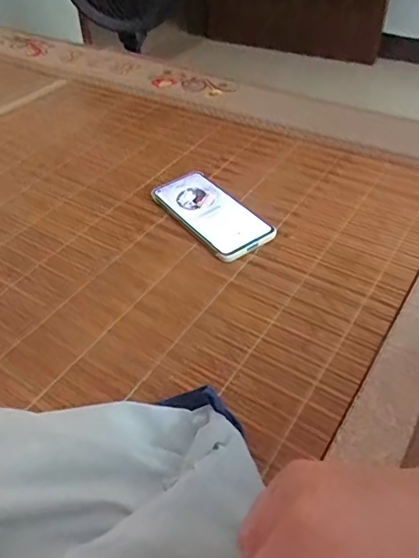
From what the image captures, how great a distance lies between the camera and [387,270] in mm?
503

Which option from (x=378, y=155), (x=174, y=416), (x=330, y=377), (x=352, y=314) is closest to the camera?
(x=174, y=416)

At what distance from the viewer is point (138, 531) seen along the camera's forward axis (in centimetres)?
28.5

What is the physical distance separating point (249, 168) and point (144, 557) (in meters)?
0.497

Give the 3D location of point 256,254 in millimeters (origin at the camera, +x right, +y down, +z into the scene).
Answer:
(51, -27, 527)

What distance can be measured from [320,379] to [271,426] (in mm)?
61

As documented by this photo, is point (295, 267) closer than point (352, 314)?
No

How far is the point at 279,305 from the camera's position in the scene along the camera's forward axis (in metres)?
0.475

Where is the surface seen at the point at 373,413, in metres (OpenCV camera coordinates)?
(0.128, 0.105, 0.389)

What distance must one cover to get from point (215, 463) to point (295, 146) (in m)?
0.490

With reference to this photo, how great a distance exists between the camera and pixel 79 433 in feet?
1.168

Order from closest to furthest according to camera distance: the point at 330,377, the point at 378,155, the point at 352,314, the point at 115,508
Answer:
the point at 115,508 < the point at 330,377 < the point at 352,314 < the point at 378,155

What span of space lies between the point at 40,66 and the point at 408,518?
97.6cm

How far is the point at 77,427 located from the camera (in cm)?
36.0

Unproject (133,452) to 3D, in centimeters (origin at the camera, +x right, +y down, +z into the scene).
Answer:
(-5.3, 12.1, 34.4)

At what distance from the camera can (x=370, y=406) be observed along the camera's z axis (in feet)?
1.289

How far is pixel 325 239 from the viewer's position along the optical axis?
0.543 meters

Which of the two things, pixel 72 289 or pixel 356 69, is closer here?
pixel 72 289

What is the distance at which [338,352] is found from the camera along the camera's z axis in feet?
1.412

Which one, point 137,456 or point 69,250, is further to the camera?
point 69,250

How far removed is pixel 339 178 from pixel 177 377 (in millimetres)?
356

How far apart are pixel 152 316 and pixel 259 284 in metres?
0.114

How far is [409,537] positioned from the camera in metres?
0.176
